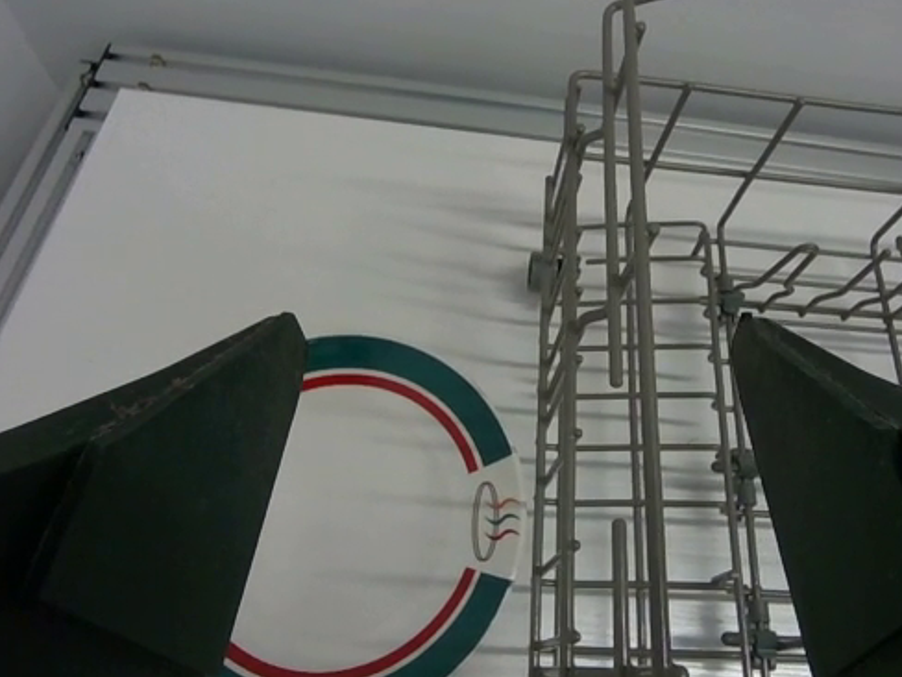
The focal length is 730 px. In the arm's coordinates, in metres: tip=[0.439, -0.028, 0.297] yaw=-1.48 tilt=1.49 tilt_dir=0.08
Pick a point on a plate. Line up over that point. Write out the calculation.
Plate: at (381, 576)
Where the gripper would land: (456, 592)
Gap right in the picture ≈ -0.040 m
Gap up in the picture ≈ 0.007 m
Picture right, in the arm's axes = (cos(yaw), sin(yaw)) = (cos(-1.48), sin(-1.48)) = (0.091, -0.996)
Picture up, in the arm's axes = (-sin(yaw), cos(yaw)) = (0.996, 0.091)
Move = gap right * picture right + gap up * picture up = -0.040 * (0.091, -0.996) + 0.007 * (0.996, 0.091) = (0.003, 0.040) m
New position = tip + move = (0.439, -0.028) + (0.003, 0.040) = (0.442, 0.012) m
Length of the move = sqrt(0.003^2 + 0.040^2) = 0.040 m
Lined up to begin with (within 0.02 m)? 0.040 >= 0.02, so no
